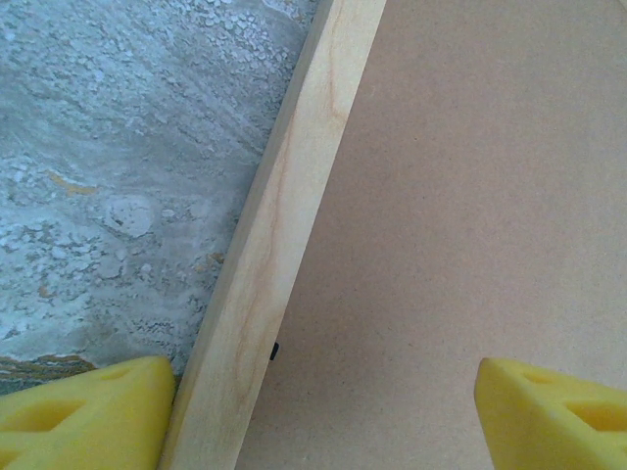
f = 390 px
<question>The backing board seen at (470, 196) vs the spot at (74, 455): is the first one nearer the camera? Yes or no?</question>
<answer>no</answer>
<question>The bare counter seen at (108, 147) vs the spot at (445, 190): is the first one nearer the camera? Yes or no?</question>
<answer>yes</answer>
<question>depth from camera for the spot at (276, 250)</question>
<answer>The camera is 9.8 centimeters from the spot at (276, 250).</answer>
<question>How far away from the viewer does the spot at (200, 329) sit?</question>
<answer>About 9.5 centimeters.</answer>
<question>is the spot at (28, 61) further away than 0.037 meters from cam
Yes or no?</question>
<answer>yes</answer>
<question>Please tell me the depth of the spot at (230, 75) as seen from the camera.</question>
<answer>Roughly 10.5 centimeters from the viewpoint.</answer>
